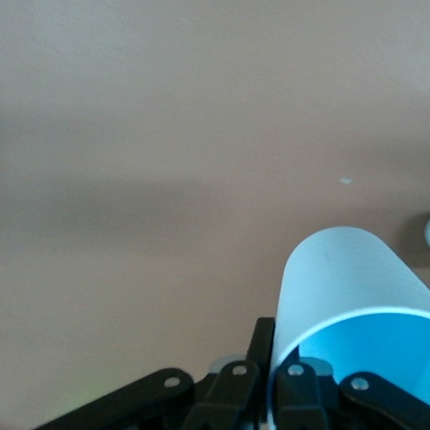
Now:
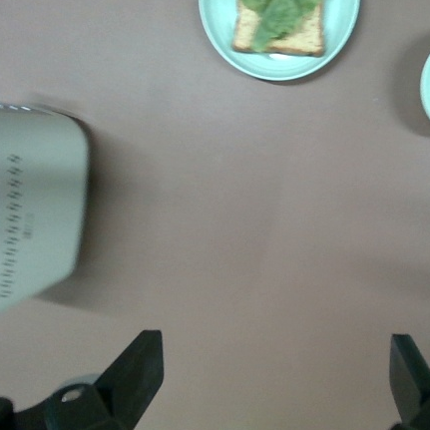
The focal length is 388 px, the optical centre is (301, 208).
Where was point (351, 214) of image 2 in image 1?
[97, 82]
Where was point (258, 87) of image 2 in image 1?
out of view
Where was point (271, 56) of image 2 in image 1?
out of view
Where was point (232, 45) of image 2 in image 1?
out of view
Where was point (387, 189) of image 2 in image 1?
[133, 39]
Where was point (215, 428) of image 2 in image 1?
[22, 383]
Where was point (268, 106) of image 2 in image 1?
out of view
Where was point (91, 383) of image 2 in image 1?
on the gripper
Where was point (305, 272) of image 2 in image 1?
[64, 171]
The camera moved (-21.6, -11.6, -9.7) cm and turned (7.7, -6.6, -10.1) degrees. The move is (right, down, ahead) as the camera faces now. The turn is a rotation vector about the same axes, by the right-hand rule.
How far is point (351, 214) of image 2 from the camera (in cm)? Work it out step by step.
Match in image 1: (97, 82)
Lens distortion: small
Corrected for the turn = (97, 82) rotated by (-7.7, 6.6, 10.1) degrees = (175, 115)
Disparity in x = 175 - 351 = -176 px
Pixels from centre = 175 - 301 = -126 px
Depth = (focal length · move right - pixels from centre · move ahead) / disparity = (388 · (-21.6) - (-126) · (-9.7)) / (-176) = (-8380.8 - 1222.2) / (-176) = -9603 / (-176) = 54.6 cm
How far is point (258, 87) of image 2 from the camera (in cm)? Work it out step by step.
Match in image 1: out of view, so can't triangulate
Estimated depth ≈ 51.9 cm
